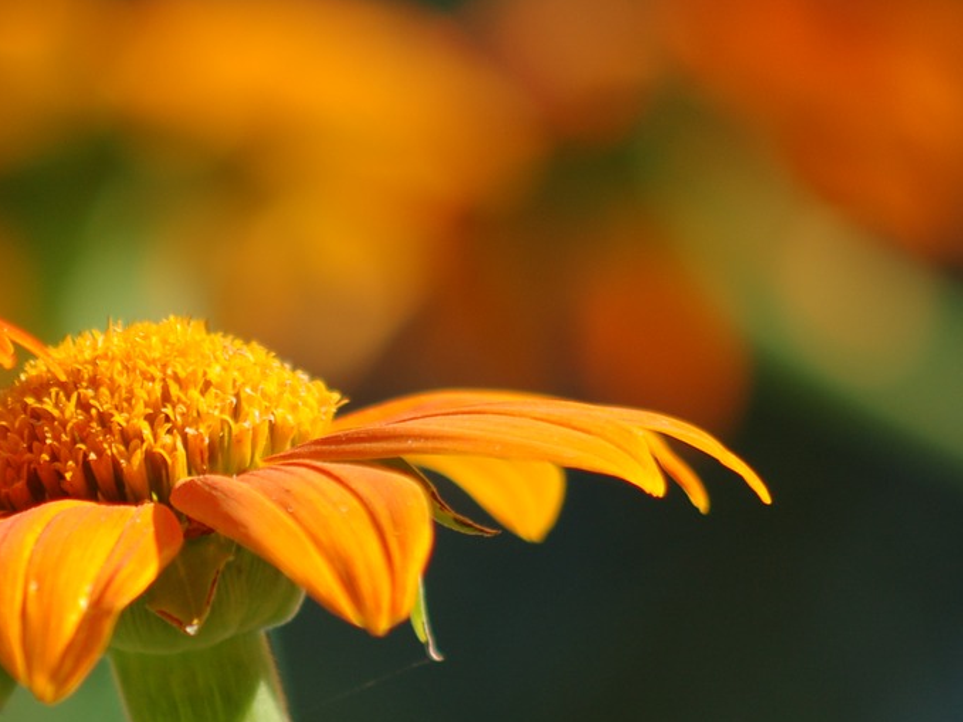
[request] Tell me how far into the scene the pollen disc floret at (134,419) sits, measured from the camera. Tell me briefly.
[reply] The distance from the camera to the pollen disc floret at (134,419) is 20.4cm.
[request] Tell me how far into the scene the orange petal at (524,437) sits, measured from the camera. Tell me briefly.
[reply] The distance from the camera to the orange petal at (524,437) is 19.1cm.
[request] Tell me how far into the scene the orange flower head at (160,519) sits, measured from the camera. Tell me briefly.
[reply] The distance from the camera to the orange flower head at (160,519) is 19.2cm.
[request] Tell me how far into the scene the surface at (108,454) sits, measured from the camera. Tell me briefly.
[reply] The distance from the camera to the surface at (108,454) is 20.3cm.
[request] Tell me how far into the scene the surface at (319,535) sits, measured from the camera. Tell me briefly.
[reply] The distance from the camera to the surface at (319,535) is 18.0cm.
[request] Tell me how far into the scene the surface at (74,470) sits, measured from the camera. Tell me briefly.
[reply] The distance from the camera to the surface at (74,470) is 20.2cm.
